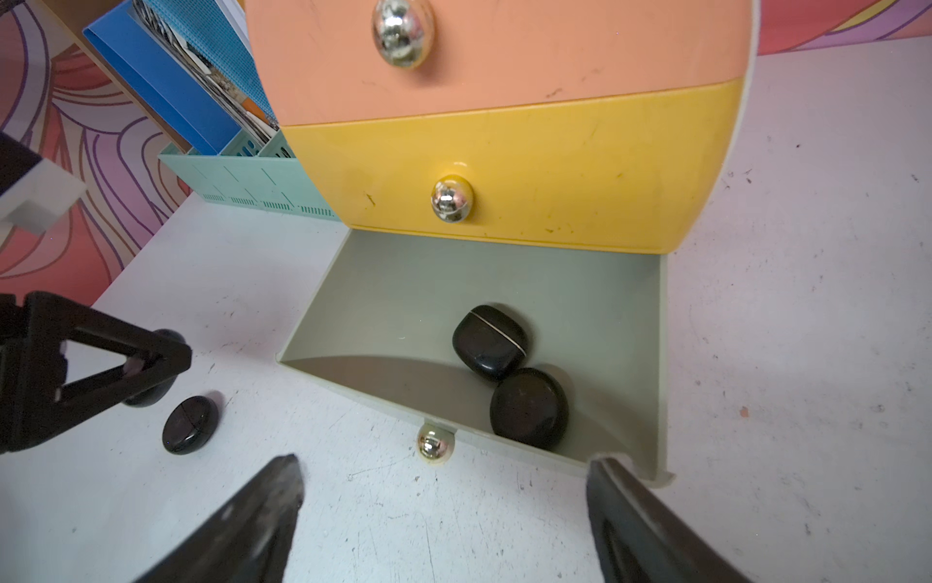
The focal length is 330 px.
How far is the yellow drawer at pixel <587, 173> from where the picture was taken?
a. 15 cm
b. 25 cm
c. 8 cm
a

Determine, in the wrist camera frame, whether the TCP must shift up or down to point straight at the yellow drawer at pixel <587, 173>.
a. up
b. down
a

Tell me the sideways distance I'd have to cover to line up with the yellow drawer at pixel <587, 173>.
a. 6 cm to the right
b. 6 cm to the left
a

